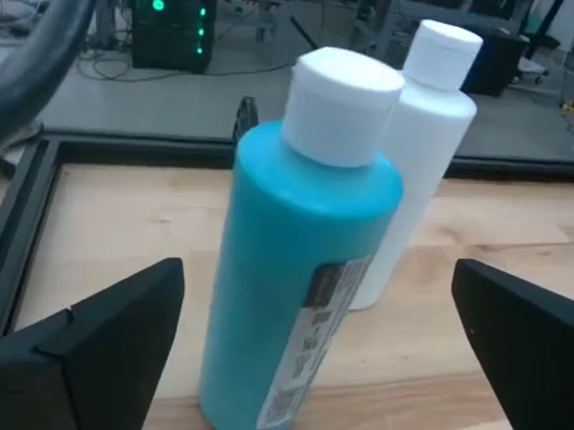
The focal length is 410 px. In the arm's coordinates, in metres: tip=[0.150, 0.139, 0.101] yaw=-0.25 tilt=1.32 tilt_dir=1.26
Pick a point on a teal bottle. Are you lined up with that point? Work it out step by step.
Teal bottle: pixel (300, 266)
Spot straight below the gripper: (328, 278)
Error right in the picture ≈ -0.008 m
Error up in the picture ≈ -0.001 m
Picture right, in the arm's axes = (cos(yaw), sin(yaw)) = (cos(-0.25), sin(-0.25)) = (0.969, -0.247)
Picture up, in the arm's axes = (-sin(yaw), cos(yaw)) = (0.247, 0.969)
Move = error right × picture right + error up × picture up = -0.008 × (0.969, -0.247) + (-0.001) × (0.247, 0.969) = (-0.008, 0.001) m
Target = tip + move = (0.150, 0.139) + (-0.008, 0.001) = (0.142, 0.140) m
Distance to move = √((-0.008)² + 0.001²) = 0.008 m
Lined up (within 0.02 m)? 0.008 < 0.02, so yes
